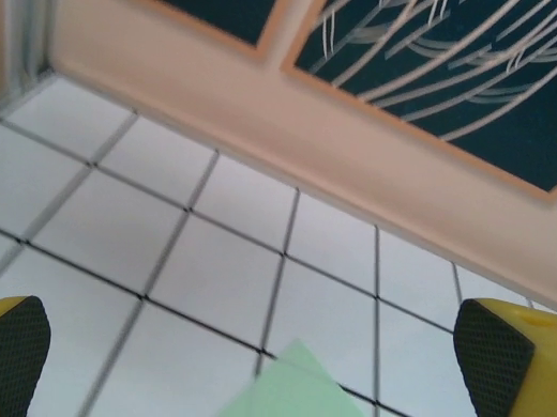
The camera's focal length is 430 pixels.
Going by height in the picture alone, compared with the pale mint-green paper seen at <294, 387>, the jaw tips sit higher.
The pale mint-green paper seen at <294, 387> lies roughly 261 mm from the fingertips.
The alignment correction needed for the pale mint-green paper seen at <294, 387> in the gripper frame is 34 mm right and 218 mm down.
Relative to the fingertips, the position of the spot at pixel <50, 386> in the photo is lower.
